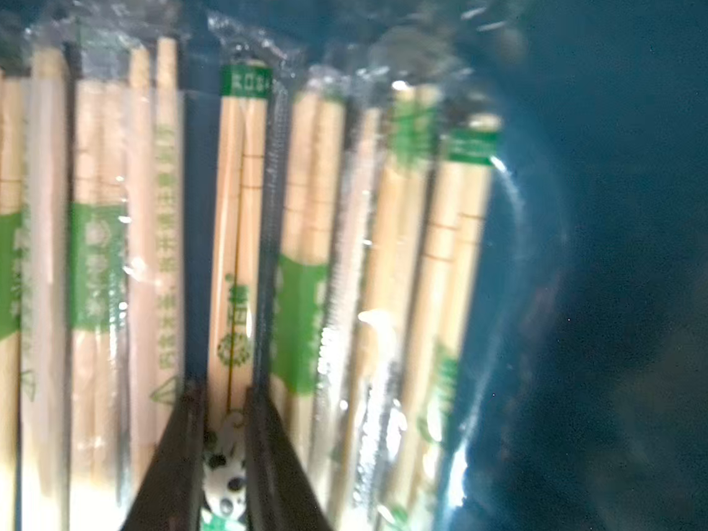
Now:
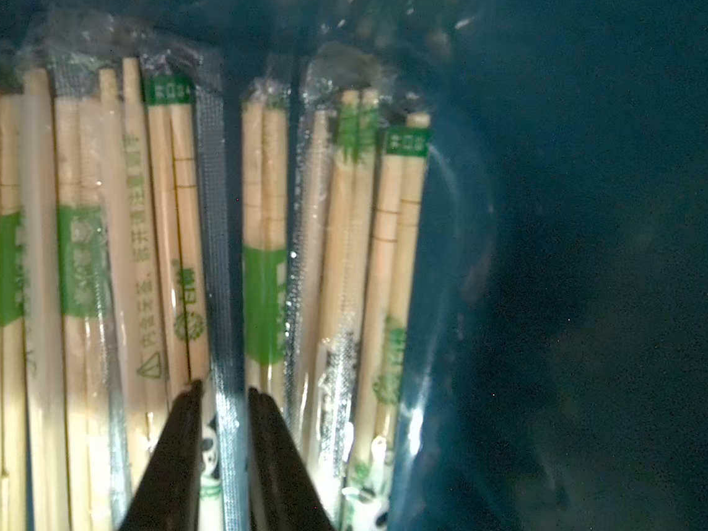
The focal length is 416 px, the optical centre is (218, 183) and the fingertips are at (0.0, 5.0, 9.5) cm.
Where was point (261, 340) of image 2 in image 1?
[290, 366]
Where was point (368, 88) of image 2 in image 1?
[429, 84]
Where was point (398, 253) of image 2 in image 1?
[453, 275]
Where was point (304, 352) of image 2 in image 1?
[340, 384]
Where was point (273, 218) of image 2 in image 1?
[318, 228]
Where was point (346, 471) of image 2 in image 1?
[381, 515]
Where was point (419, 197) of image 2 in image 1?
[480, 212]
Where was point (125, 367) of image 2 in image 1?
[136, 390]
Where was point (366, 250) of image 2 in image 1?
[415, 269]
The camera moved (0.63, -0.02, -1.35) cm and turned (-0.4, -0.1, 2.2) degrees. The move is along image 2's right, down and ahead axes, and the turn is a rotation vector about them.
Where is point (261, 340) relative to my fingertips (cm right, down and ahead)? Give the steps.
In image 1: (290, 366)
Lens distortion: small
Without the rotation = (290, 366) rotated by (0.4, 0.1, -2.2) degrees = (297, 360)
Disparity in x = 297 − 261 = 36 px
Pixels from centre = 297 − 218 = 79 px
Depth = (focal length × move right − pixels from centre × move ahead) / disparity = (416 × 0.63 − 79 × (-1.35)) / 36 = (262.08 − (-106.65)) / 36 = 368.73 / 36 = 10.2 cm
Right of the camera ≈ 1.1 cm
Down from the camera ≈ 3.6 cm
Offset = (right, down, depth) − fingertips = (1.1, 3.6, 10.2) − (0.0, 5.0, 9.5) = (1.1, -1.4, 0.7) cm
Is that point where the fingertips would close? maybe
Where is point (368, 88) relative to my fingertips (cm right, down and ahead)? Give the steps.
In image 1: (429, 84)
Lens distortion: small
Without the rotation = (429, 84) rotated by (0.4, 0.1, -2.2) degrees = (426, 73)
Disparity in x = 426 − 368 = 58 px
Pixels from centre = 426 − 218 = 208 px
Depth = (focal length × move right − pixels from centre × move ahead) / disparity = (416 × 0.63 − 208 × (-1.35)) / 58 = (262.08 − (-280.8)) / 58 = 542.88 / 58 = 9.4 cm
Right of the camera = (x − centre x) × depth / focal length = (368 − 218) × 9.4 / 416 = 3.4 cm
Down from the camera = (y − centre y) × depth / focal length = (88 − 183) × 9.4 / 416 = -2.1 cm
Offset = (right, down, depth) − fingertips = (3.4, -2.1, 9.4) − (0.0, 5.0, 9.5) = (3.4, -7.1, -0.1) cm
Is that point where the fingertips would close? no
